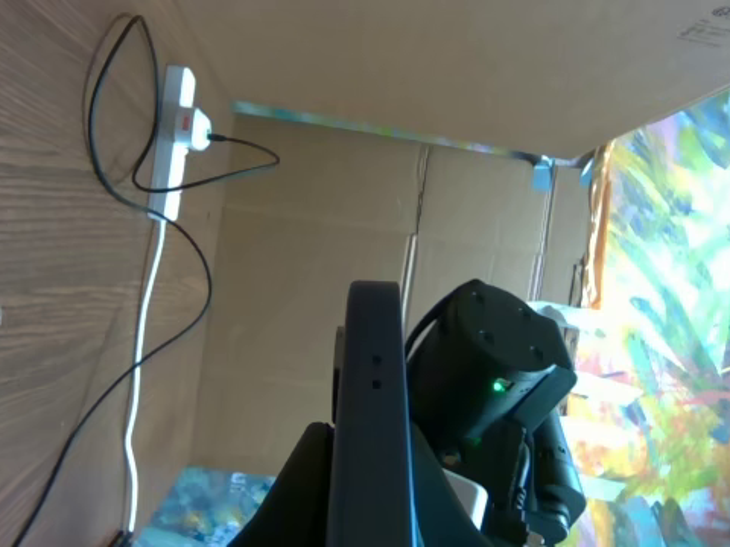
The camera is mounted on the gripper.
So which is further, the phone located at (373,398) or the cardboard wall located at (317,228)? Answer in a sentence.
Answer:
The cardboard wall sits farther back.
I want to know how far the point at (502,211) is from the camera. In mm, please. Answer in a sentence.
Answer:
I'd estimate 1176 millimeters.
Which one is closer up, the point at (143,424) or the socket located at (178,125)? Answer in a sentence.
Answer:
The socket located at (178,125) is in front.
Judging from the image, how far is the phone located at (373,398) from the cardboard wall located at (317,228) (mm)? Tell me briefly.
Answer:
approx 1067 millimeters
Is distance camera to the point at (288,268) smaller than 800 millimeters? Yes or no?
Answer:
no
